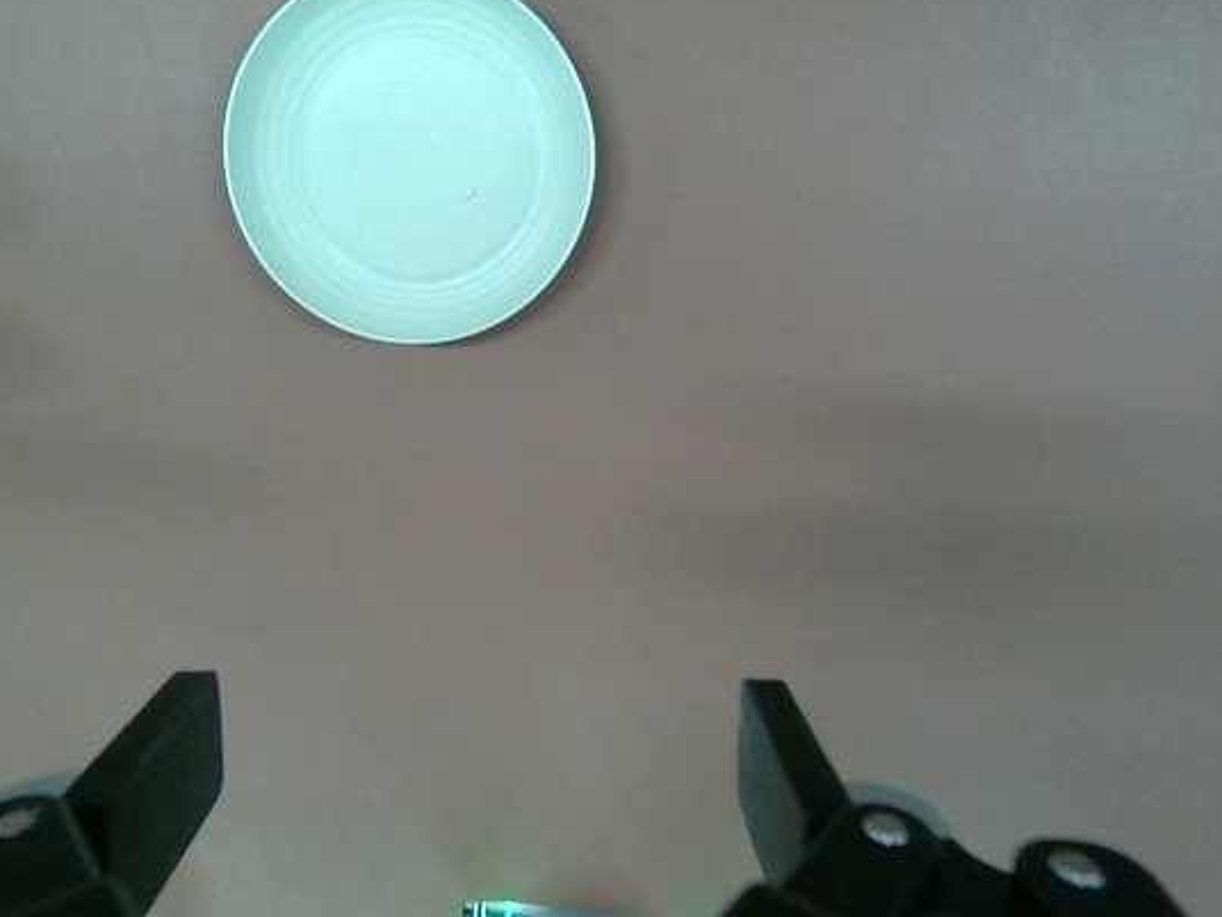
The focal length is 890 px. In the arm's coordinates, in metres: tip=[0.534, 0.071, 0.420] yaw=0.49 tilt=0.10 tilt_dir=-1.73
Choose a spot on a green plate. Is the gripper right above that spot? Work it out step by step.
Green plate: pixel (411, 140)
Spot straight below the gripper: (562, 337)
Gap right in the image ≈ -0.094 m
Gap up in the image ≈ 0.126 m
Image right, in the arm's axes = (cos(yaw), sin(yaw)) = (cos(0.49), sin(0.49)) = (0.882, 0.471)
Image up, in the arm's axes = (-sin(yaw), cos(yaw)) = (-0.471, 0.882)
Move = gap right × image right + gap up × image up = -0.094 × (0.882, 0.471) + 0.126 × (-0.471, 0.882) = (-0.142, 0.067) m
Goal = tip + move = (0.534, 0.071) + (-0.142, 0.067) = (0.392, 0.138) m
Distance to move = √((-0.142)² + 0.067²) = 0.157 m
Lined up (within 0.02 m)? 0.157 ≥ 0.02, so no
